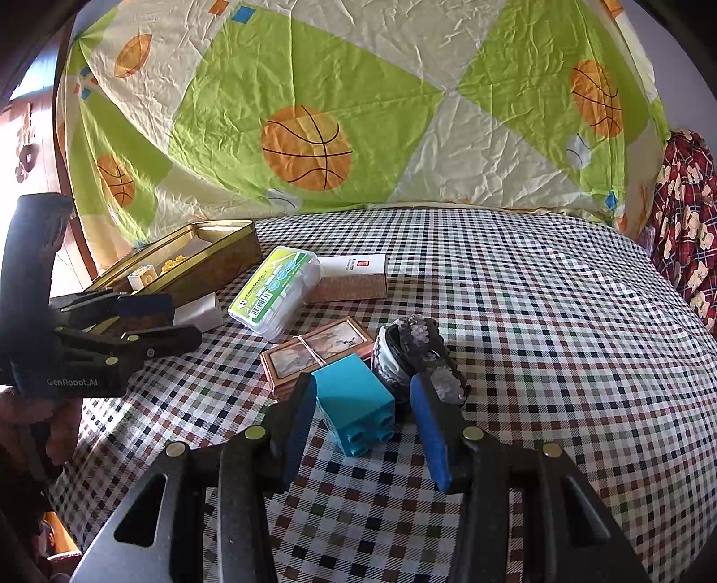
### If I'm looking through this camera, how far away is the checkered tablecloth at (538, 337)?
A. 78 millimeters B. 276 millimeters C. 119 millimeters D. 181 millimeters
D

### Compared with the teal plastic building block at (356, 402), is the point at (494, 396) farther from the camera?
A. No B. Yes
B

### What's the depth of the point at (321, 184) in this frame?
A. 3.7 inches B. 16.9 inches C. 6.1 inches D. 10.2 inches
B

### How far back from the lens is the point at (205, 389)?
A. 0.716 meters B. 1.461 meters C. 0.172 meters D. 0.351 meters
C

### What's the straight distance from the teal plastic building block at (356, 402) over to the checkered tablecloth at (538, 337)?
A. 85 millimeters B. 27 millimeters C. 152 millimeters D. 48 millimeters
C

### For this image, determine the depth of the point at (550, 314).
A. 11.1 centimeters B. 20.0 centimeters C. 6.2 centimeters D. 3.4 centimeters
B

